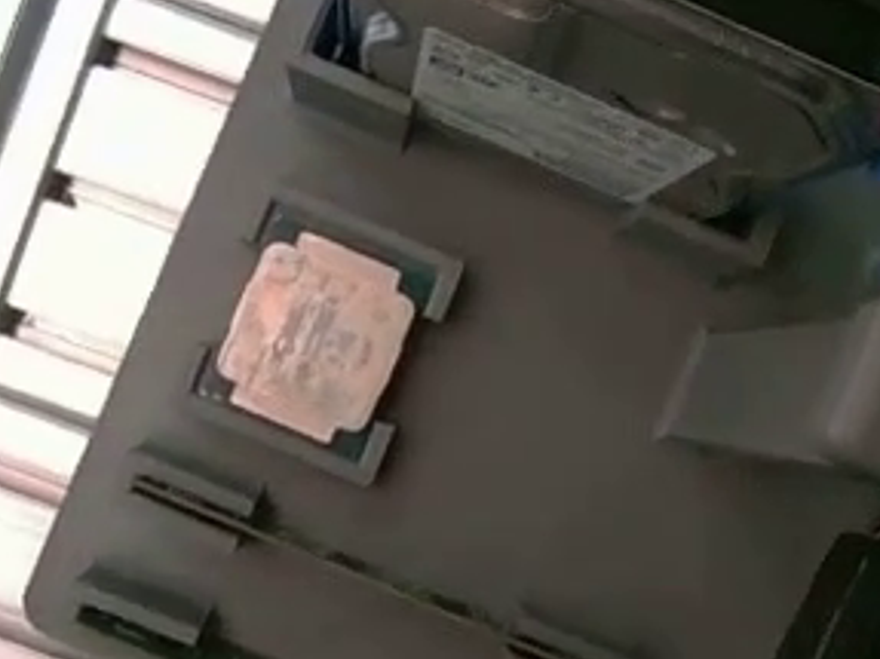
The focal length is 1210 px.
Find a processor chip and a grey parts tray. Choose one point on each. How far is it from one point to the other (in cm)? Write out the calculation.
Processor chip: pixel (308, 357), depth ≈ 31.6 cm
Grey parts tray: pixel (525, 488), depth ≈ 33.0 cm
Difference in the image plane ≈ 6.8 cm
Depth difference = 33.0 − 31.6 = 1.4 cm
Distance = √(difference in the image plane² + depth difference²) = √(6.8² + 1.4²) = 6.9 cm
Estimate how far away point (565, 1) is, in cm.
19.2
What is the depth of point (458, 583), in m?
0.33
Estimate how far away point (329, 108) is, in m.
0.32
